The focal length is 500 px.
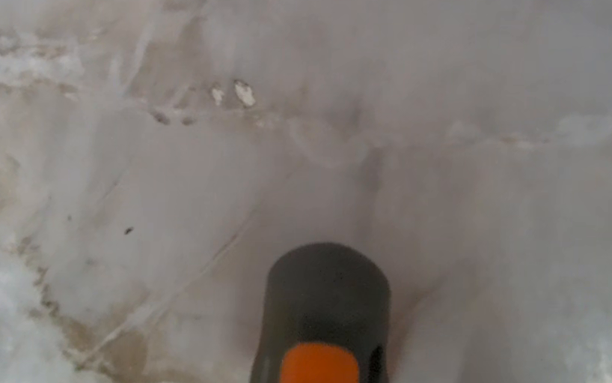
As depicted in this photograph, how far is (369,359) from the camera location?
85 millimetres

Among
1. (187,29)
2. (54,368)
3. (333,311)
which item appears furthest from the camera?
(54,368)

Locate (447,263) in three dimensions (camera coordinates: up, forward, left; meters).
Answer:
(-0.013, 0.099, -0.028)

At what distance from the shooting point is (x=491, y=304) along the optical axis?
3.89 inches

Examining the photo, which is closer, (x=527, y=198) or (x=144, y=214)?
(x=527, y=198)

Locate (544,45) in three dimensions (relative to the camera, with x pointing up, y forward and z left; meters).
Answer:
(0.025, 0.089, -0.043)

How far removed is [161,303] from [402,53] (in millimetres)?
73

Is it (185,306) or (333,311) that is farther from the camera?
(185,306)

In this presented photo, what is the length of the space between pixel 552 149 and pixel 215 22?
0.229 ft

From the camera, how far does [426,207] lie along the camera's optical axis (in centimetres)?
9.9

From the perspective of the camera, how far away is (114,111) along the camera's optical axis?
11.2 centimetres

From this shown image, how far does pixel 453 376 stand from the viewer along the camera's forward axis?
10.3cm

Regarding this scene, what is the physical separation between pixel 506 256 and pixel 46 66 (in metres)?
0.106

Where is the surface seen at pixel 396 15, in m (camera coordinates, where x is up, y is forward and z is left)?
(0.032, 0.094, -0.017)

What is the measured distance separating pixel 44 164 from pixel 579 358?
0.120m

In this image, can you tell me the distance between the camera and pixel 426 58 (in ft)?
0.308

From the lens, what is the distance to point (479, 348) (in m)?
0.101

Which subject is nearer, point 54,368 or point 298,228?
point 298,228

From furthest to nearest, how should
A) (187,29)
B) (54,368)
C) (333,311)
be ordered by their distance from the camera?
(54,368), (187,29), (333,311)

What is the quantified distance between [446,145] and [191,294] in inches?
2.47

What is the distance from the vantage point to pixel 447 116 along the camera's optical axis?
0.095 metres

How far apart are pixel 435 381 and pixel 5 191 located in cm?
10.5

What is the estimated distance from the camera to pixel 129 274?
4.61 inches
